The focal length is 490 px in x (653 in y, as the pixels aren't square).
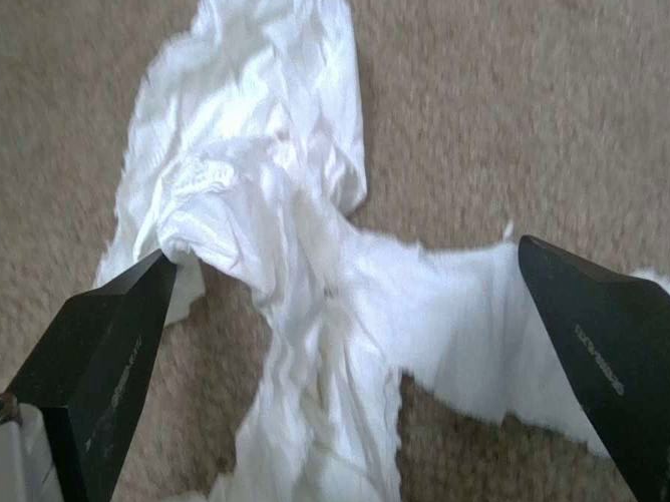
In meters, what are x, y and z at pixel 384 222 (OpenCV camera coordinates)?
(0.014, -0.006, 0.146)

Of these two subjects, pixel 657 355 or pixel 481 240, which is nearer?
pixel 657 355

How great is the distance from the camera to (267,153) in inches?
5.49

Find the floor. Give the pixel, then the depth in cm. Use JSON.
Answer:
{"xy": [578, 45], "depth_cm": 15.6}

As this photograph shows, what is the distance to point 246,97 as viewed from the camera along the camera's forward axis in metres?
0.145

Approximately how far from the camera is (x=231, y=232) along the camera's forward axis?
0.126m

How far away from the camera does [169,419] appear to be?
133mm

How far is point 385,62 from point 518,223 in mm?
55

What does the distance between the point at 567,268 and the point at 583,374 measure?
0.060 ft

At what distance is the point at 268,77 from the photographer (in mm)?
146

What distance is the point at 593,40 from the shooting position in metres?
0.157

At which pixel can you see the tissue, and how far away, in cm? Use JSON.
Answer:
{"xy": [265, 197], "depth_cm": 13.4}

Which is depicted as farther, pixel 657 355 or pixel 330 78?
pixel 330 78

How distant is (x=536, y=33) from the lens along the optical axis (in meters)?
0.158

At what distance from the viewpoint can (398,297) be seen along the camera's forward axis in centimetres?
13.4

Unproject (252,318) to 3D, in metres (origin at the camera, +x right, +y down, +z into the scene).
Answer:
(-0.024, 0.015, 0.140)

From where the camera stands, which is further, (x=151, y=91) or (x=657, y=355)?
(x=151, y=91)

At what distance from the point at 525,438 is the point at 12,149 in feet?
0.560
